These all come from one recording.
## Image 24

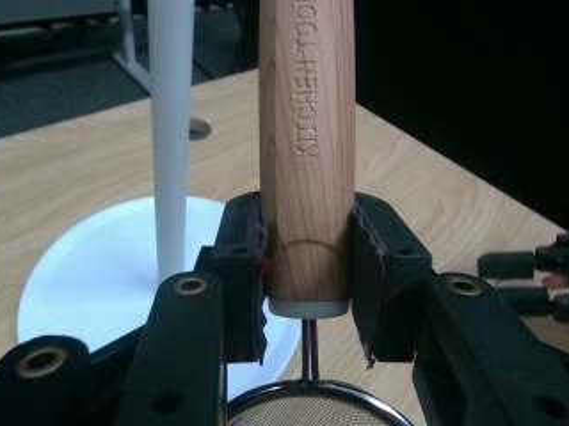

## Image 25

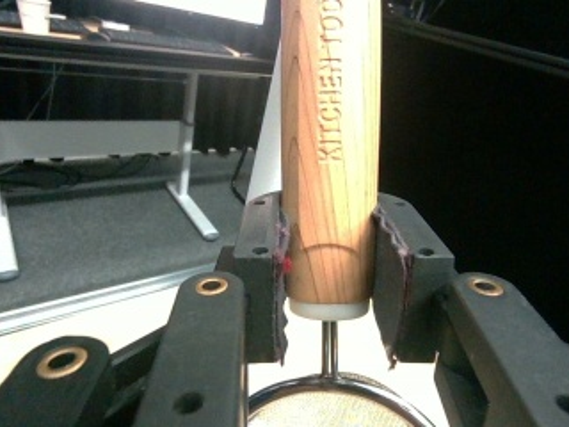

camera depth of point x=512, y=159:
100.7 centimetres
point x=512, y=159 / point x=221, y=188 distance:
132.5 centimetres
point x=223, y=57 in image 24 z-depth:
180.3 centimetres
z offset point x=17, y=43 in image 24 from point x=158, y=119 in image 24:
132.0 centimetres
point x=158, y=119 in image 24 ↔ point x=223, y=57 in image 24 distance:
174.7 centimetres
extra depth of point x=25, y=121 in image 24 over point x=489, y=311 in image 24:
116.8 centimetres
